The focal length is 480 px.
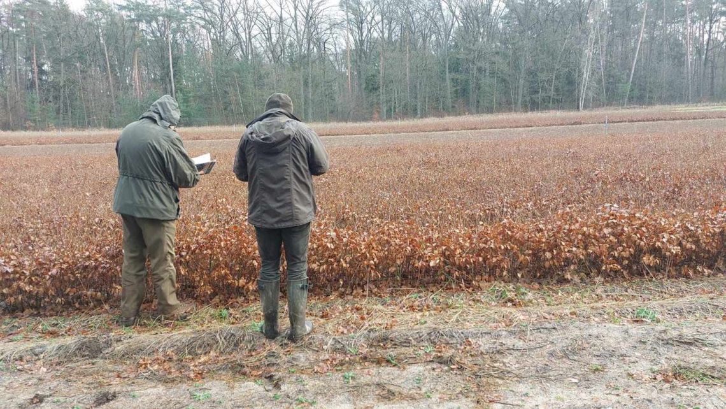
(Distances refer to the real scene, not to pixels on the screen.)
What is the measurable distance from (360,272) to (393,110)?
4929 centimetres

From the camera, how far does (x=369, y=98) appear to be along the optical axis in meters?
53.3

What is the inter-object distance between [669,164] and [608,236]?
718 cm

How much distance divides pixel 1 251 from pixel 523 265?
5.80m

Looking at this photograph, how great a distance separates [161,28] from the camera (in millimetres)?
52062

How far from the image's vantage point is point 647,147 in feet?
47.1

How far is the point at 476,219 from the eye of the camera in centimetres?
722

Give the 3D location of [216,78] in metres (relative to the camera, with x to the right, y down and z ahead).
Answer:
(-15.20, -13.08, 49.84)

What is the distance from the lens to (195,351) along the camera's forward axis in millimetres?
3801

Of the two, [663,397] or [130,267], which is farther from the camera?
[130,267]

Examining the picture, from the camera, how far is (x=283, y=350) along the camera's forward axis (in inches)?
146

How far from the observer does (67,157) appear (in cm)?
1902

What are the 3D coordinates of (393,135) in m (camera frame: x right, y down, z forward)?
(1.75, -3.91, 27.16)

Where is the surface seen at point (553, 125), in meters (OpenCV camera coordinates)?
(11.21, -4.68, 28.28)

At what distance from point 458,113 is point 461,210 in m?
47.6

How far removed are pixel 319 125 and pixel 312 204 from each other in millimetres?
35301

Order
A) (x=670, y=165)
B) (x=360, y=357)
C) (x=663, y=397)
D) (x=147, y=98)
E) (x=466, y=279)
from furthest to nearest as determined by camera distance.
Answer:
(x=147, y=98), (x=670, y=165), (x=466, y=279), (x=360, y=357), (x=663, y=397)

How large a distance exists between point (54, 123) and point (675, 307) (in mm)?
57341

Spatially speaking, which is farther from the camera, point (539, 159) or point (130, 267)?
point (539, 159)

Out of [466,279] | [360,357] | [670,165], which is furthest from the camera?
[670,165]

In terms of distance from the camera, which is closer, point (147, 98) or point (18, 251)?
point (18, 251)

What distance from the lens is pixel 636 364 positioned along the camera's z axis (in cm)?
336

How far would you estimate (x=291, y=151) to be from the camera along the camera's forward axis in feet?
11.4
